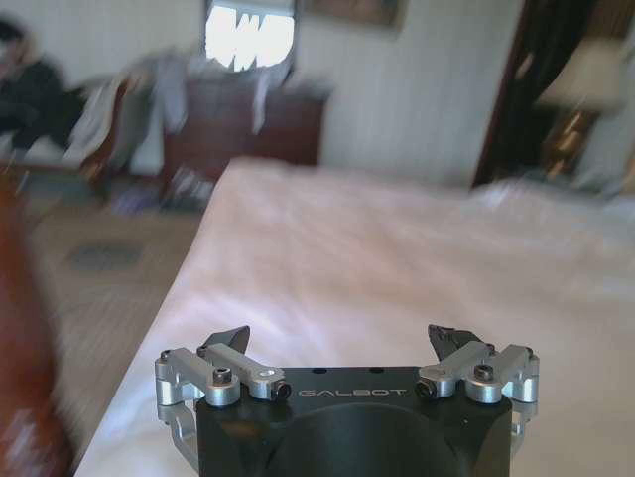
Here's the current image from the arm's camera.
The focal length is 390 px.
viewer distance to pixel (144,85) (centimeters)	258
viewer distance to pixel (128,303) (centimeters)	162
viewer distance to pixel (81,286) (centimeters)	168
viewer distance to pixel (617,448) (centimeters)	46
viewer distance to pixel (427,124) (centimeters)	350
